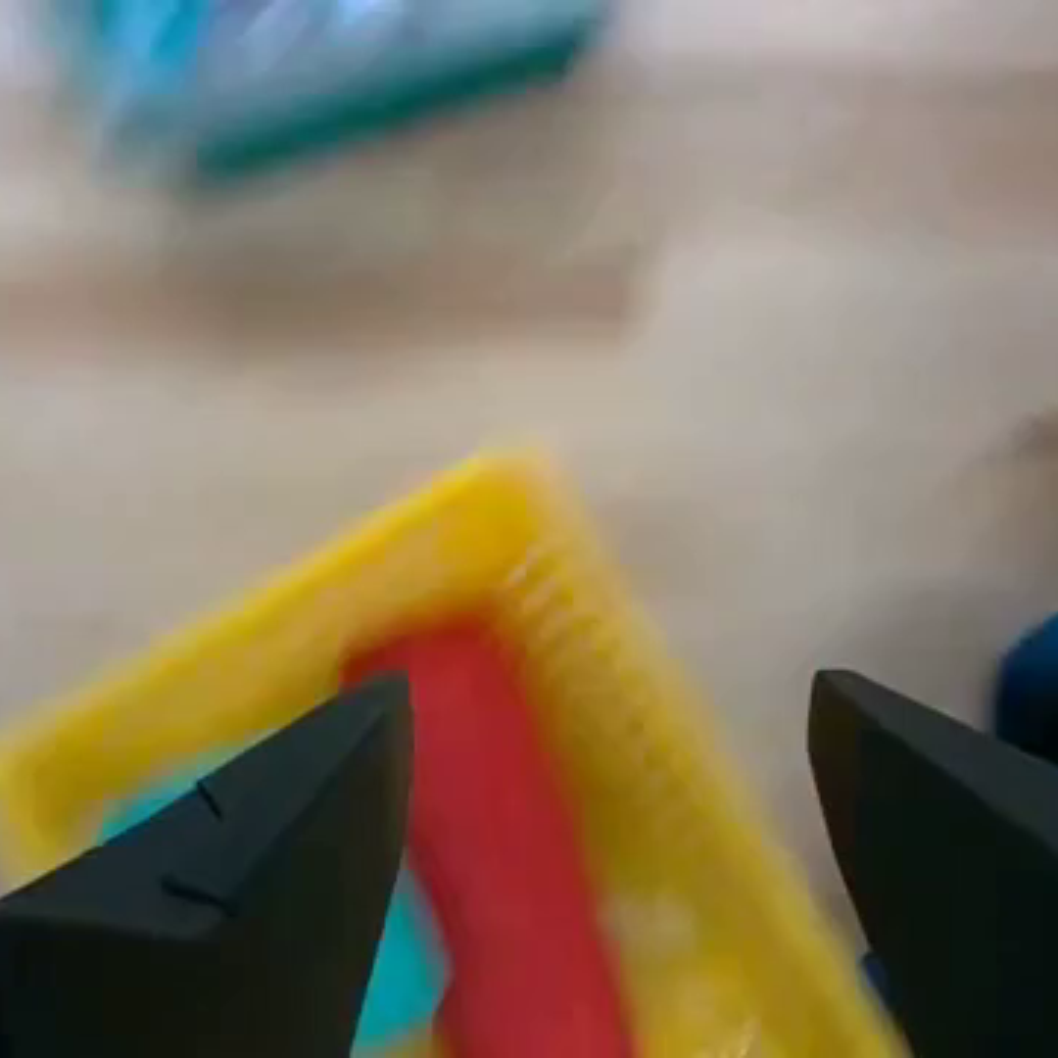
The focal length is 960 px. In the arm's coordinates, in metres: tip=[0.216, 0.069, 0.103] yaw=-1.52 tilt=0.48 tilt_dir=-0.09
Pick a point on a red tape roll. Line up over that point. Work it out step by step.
Red tape roll: at (489, 853)
Spot straight below the gripper: (557, 682)
Error right in the image ~ -0.014 m
Error up in the image ~ -0.032 m
Image right, in the arm's axes = (cos(yaw), sin(yaw)) = (cos(-1.52), sin(-1.52)) = (0.051, -0.999)
Image up, in the arm's axes = (-sin(yaw), cos(yaw)) = (0.999, 0.051)
Move = error right * image right + error up * image up = -0.014 * (0.051, -0.999) + (-0.032) * (0.999, 0.051) = (-0.033, 0.012) m
Goal = tip + move = (0.216, 0.069) + (-0.033, 0.012) = (0.183, 0.081) m
Distance to move = sqrt((-0.033)**2 + 0.012**2) = 0.035 m
Already lined up (within 0.02 m)? 0.035 >= 0.02, so no
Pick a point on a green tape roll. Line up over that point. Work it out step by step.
Green tape roll: at (401, 971)
Spot straight below the gripper: (557, 682)
Error right in the image ~ -0.030 m
Error up in the image ~ -0.051 m
Image right, in the arm's axes = (cos(yaw), sin(yaw)) = (cos(-1.52), sin(-1.52)) = (0.051, -0.999)
Image up, in the arm's axes = (-sin(yaw), cos(yaw)) = (0.999, 0.051)
Move = error right * image right + error up * image up = -0.030 * (0.051, -0.999) + (-0.051) * (0.999, 0.051) = (-0.052, 0.027) m
Goal = tip + move = (0.216, 0.069) + (-0.052, 0.027) = (0.164, 0.096) m
Distance to move = sqrt((-0.052)**2 + 0.027**2) = 0.059 m
Already lined up (within 0.02 m)? 0.059 >= 0.02, so no
